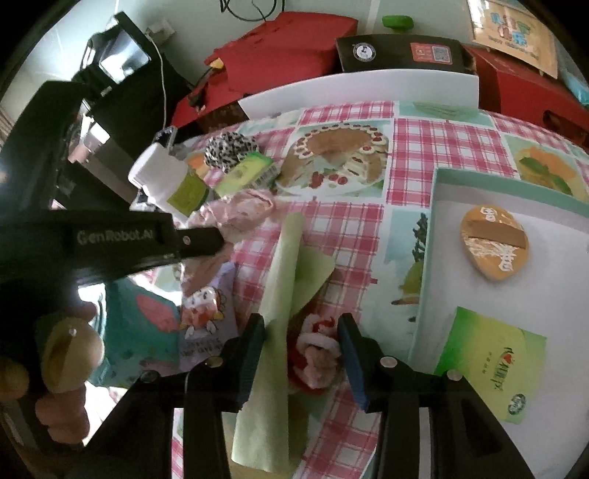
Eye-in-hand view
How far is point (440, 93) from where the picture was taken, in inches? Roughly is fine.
It's 8 in away.
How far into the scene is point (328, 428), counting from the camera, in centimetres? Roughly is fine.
11 cm or so.
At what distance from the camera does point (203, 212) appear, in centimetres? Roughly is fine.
Maybe 16 cm.
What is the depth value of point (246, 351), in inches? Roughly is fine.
Point (246, 351) sits about 3 in away.
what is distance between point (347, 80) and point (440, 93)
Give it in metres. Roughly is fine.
It comes to 0.13 m.
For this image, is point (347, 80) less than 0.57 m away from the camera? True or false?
true
